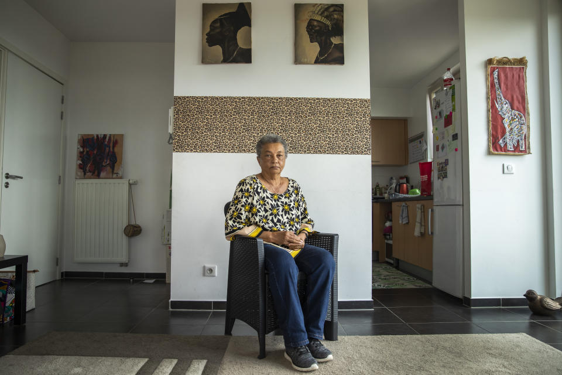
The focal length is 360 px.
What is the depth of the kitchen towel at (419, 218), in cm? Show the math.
Edge pixels: (421, 204), (418, 236)
Physical span ≈ 36.9 cm
Span in the image = √((421 - 418)² + (236 - 204)²) = 32 px
Depth = focal length · physical span / span in the image = 360 · 36.9 / 32 = 415.1 cm
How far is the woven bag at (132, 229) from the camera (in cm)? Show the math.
Edge pixels: (123, 230), (142, 230)
Physical span ≈ 21.5 cm
Span in the image = 142 - 123 = 19 px
Depth = focal length · physical span / span in the image = 360 · 21.5 / 19 = 407.4 cm
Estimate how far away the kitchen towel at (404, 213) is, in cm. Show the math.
Edge pixels: (404, 202), (403, 224)
Physical span ≈ 27.8 cm
Span in the image = √((404 - 403)² + (224 - 202)²) = 22 px
Depth = focal length · physical span / span in the image = 360 · 27.8 / 22 = 454.9 cm
